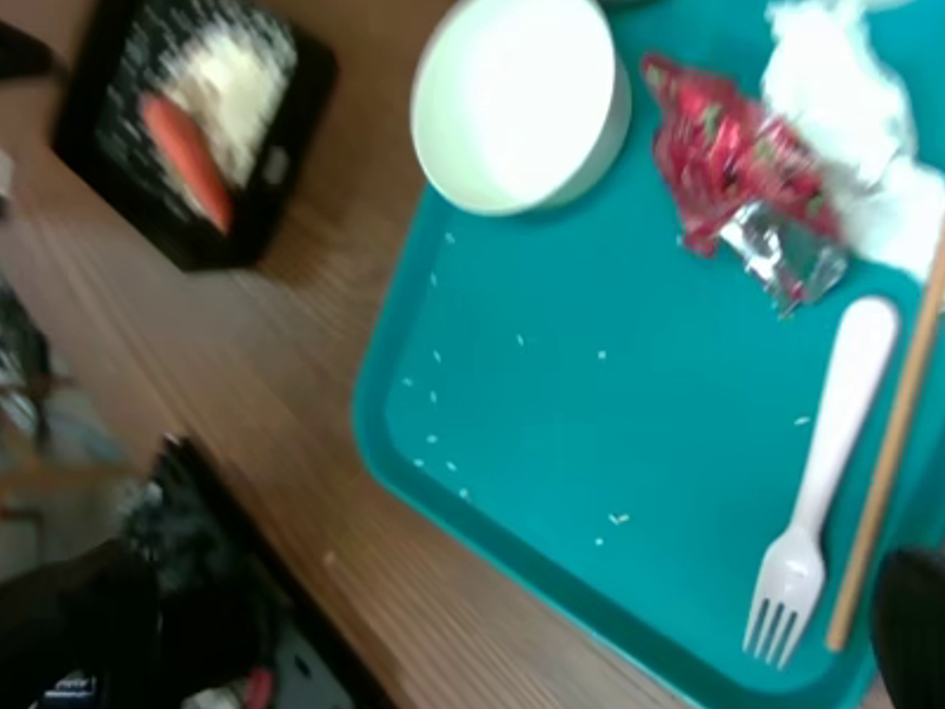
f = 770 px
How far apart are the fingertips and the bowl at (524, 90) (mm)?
About 360 mm.
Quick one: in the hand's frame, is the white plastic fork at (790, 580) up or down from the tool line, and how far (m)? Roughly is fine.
0.17 m down.
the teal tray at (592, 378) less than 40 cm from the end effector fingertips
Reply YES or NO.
YES.
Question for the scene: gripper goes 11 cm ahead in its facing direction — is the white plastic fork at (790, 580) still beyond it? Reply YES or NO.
YES.
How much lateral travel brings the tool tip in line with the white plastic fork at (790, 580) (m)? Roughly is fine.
0.12 m to the right.
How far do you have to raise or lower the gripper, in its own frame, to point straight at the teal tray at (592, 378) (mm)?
125 mm down.
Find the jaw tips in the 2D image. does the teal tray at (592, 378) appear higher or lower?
Higher.
